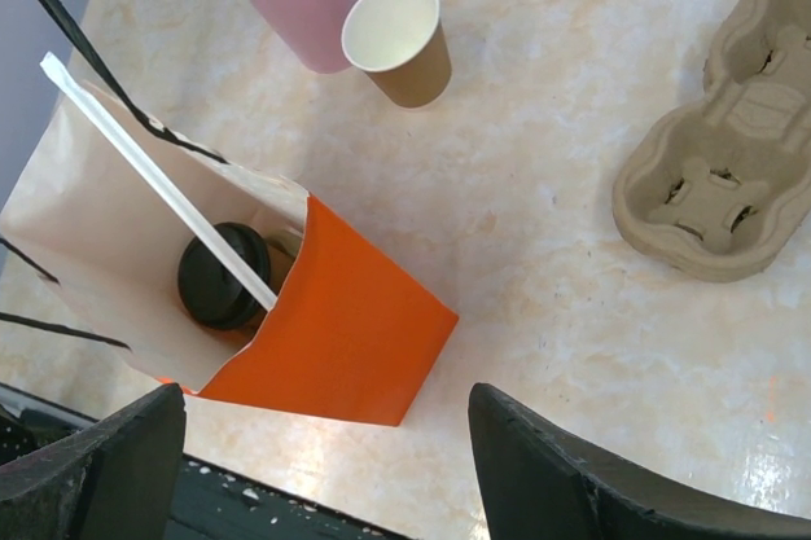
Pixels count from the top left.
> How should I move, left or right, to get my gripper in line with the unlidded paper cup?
Right.
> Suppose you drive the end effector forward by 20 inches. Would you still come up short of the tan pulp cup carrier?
No.
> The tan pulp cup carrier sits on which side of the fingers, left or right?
Right.
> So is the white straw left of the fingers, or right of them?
Left.
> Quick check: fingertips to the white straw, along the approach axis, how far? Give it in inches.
Approx. 10 inches.
